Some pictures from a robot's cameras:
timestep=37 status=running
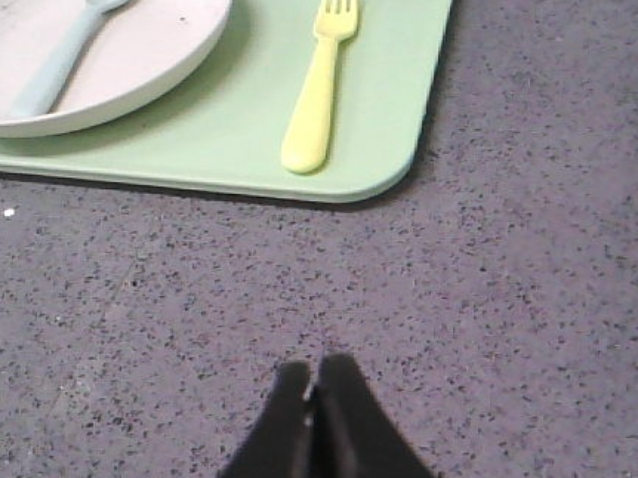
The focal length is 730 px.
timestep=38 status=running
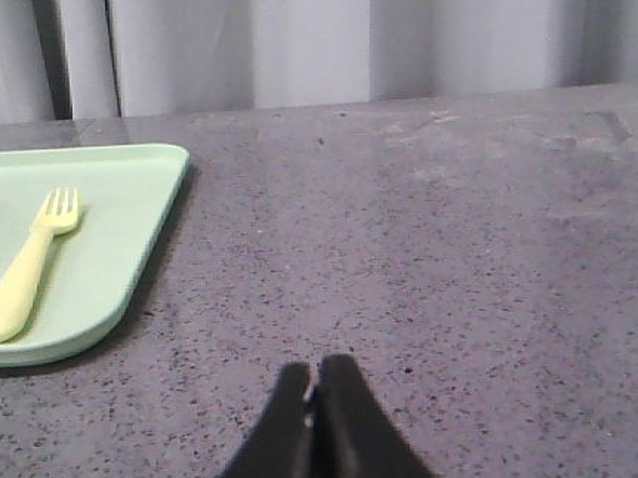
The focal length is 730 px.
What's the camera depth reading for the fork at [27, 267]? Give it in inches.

14 inches.

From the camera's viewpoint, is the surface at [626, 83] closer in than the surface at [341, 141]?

No.

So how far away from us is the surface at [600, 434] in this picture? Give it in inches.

10 inches.

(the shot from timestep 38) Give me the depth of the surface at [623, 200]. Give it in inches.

17 inches.

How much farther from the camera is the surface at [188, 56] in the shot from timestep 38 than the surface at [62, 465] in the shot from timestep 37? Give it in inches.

15 inches.

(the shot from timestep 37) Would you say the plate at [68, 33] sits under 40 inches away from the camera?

Yes.

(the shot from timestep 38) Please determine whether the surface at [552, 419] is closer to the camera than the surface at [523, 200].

Yes.

